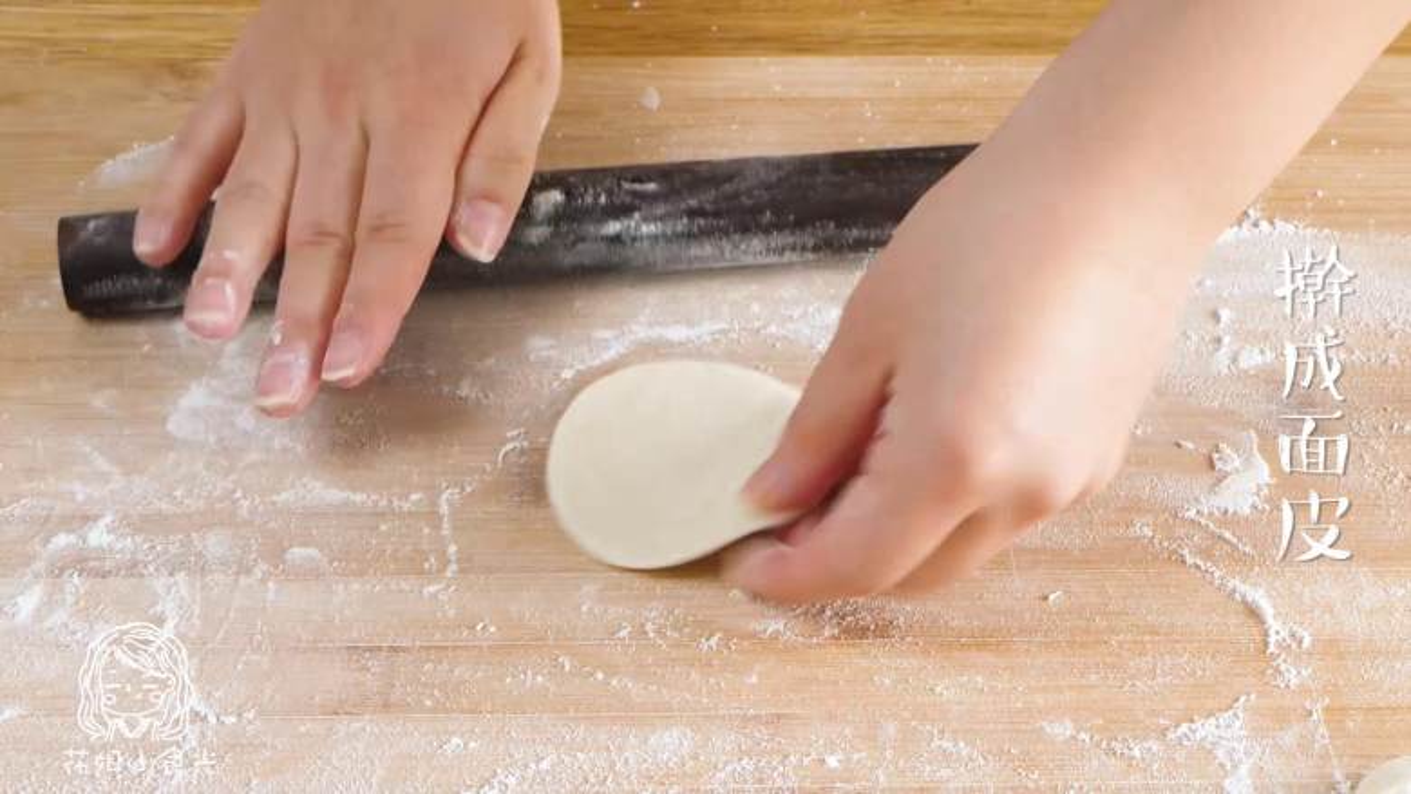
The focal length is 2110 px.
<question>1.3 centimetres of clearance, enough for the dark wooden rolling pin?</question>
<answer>No</answer>
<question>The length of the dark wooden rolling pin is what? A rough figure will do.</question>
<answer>Roughly 28 centimetres</answer>
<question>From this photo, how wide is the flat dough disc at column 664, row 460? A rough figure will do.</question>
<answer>Roughly 8 centimetres</answer>
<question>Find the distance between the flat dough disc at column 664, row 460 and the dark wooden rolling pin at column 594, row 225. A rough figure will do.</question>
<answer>Roughly 8 centimetres</answer>
